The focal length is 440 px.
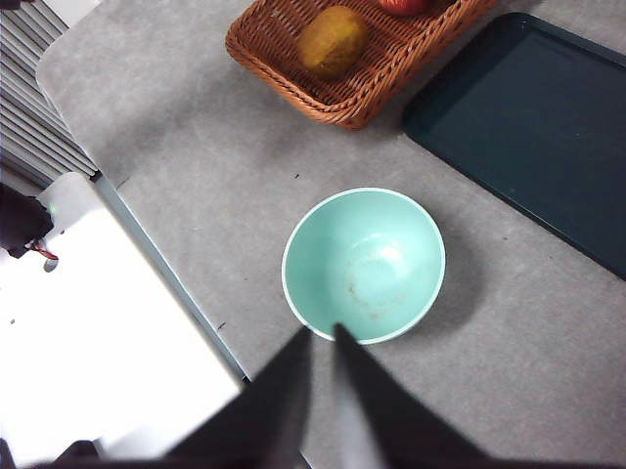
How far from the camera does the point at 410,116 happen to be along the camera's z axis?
415 mm

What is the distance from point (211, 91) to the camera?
519mm

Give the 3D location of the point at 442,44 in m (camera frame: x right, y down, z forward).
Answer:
(0.117, -0.181, 0.425)

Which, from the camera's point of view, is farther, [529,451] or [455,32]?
[455,32]

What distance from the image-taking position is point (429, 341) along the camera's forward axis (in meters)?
0.34

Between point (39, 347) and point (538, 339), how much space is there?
1.466 feet

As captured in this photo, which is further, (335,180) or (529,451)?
(335,180)

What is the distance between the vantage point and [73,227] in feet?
1.59

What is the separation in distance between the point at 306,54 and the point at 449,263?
24.3cm

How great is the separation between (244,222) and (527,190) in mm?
253

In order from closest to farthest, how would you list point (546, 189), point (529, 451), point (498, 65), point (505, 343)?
point (529, 451) < point (505, 343) < point (546, 189) < point (498, 65)

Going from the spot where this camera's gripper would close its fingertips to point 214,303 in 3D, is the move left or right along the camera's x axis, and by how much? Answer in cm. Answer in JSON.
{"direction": "left", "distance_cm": 9.8}

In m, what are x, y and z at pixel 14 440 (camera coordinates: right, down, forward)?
(-0.281, 0.190, 0.401)

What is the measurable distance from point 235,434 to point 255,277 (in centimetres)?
33.3

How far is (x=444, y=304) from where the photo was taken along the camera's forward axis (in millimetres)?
343

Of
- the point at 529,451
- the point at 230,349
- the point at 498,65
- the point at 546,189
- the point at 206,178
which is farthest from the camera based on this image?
the point at 206,178

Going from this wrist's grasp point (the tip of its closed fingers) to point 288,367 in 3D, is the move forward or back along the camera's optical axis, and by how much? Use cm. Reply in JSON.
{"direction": "back", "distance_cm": 2.8}

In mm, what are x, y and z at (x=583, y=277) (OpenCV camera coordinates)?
(189, 33, 320)

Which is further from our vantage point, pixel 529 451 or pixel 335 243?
pixel 335 243

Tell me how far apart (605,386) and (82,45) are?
0.74m

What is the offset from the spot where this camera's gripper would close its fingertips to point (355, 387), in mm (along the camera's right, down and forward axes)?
(6, 1, -37)

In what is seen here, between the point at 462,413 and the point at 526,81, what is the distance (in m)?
0.29

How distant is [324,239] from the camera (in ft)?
1.18

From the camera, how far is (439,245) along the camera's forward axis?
1.010 feet

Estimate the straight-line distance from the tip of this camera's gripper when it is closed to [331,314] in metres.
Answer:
0.23

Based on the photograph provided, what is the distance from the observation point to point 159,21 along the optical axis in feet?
1.99

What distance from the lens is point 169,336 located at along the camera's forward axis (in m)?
0.40
